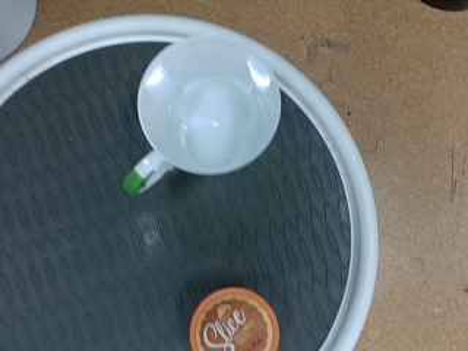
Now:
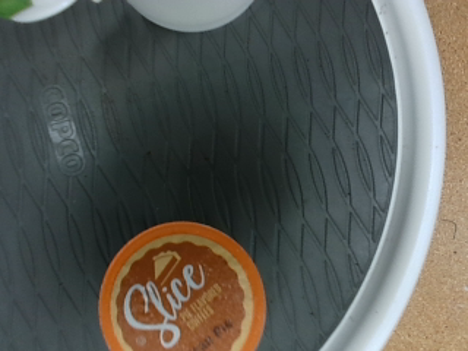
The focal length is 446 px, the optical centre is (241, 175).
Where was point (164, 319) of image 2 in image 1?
[225, 341]
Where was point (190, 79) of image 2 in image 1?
[223, 199]
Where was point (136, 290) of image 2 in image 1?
[209, 326]
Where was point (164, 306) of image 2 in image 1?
[225, 334]
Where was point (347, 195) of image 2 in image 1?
[323, 260]
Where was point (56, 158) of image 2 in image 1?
[148, 253]
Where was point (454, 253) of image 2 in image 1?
[423, 283]
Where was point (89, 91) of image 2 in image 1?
[165, 212]
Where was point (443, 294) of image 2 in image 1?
[419, 315]
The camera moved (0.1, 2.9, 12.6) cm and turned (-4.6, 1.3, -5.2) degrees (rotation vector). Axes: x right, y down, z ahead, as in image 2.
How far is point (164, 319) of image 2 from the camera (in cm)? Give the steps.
Same point in image 1: (225, 341)
Lens distortion: small
With the camera's turn undone = (225, 341) rotated by (4.6, -1.3, 5.2) degrees = (202, 299)
Parallax in x = 202 - 164 = 38 px
Pixels from centre = 202 - 241 = -39 px
Depth = (focal length · move right - pixels from centre · move ahead) / parallax = (446 · 0.1 - (-39) · 12.6) / 38 = (44.6 - (-491.4)) / 38 = 536 / 38 = 14.1 cm
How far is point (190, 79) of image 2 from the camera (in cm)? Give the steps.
Same point in image 1: (223, 199)
Lens distortion: small
With the camera's turn undone = (223, 199) rotated by (4.6, -1.3, 5.2) degrees = (212, 161)
Parallax in y = 161 - 79 = 82 px
Pixels from centre = 161 - 175 = -14 px
Depth = (focal length · move down - pixels from centre · move ahead) / parallax = (446 · 2.9 - (-14) · 12.6) / 82 = (1293.4 - (-176.4)) / 82 = 1469.8 / 82 = 17.9 cm
